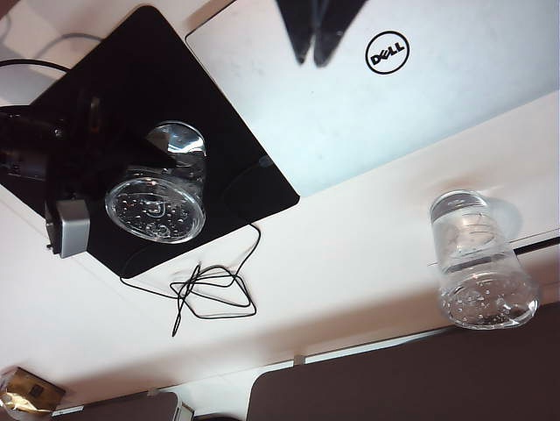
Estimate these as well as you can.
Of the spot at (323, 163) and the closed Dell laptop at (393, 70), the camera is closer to the closed Dell laptop at (393, 70).
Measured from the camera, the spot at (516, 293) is 0.388 m away.
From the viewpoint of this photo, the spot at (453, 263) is 0.417 m away.
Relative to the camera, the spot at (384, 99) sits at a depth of 0.410 m.
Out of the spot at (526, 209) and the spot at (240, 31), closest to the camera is the spot at (240, 31).
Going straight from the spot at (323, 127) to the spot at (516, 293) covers 0.255 m.
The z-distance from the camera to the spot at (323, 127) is 0.439 m.
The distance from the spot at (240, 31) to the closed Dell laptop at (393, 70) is 0.153 m.
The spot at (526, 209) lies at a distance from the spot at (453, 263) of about 0.164 m.
